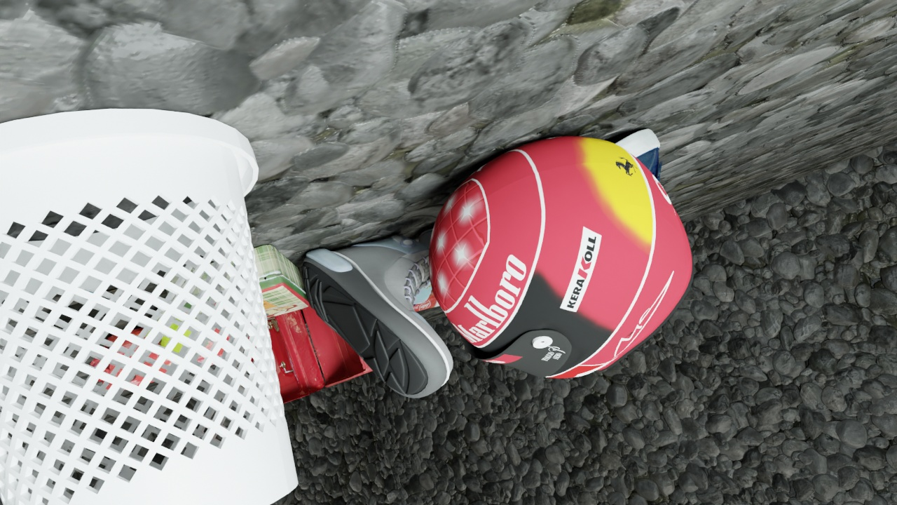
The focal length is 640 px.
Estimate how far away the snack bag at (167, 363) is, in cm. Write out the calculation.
Edge pixels: (89, 364), (220, 330)
Physical size ≈ 17.6 cm
Apparent size = √((220 - 89)² + (364 - 330)²) = 135 px
Distance from the camera = focal length · physical size / apparent size = 640 · 17.6 / 135 = 83.4 cm
